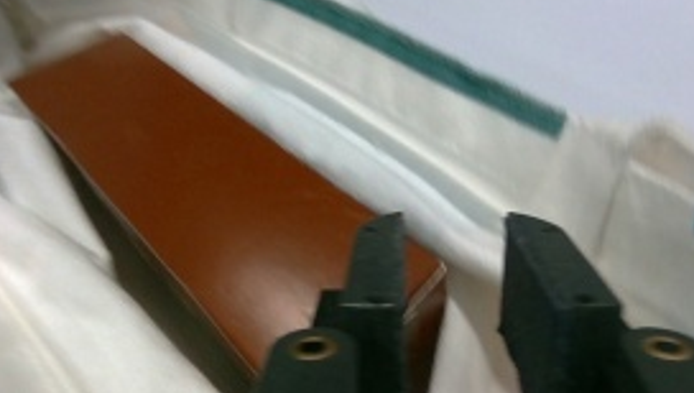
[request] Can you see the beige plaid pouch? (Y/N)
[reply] N
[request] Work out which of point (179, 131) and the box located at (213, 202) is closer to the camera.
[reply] The box located at (213, 202) is nearer.
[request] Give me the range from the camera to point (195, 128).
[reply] Point (195, 128) sits about 19.1 cm away.
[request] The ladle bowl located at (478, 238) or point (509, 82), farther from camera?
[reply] I can't see the ladle bowl here.
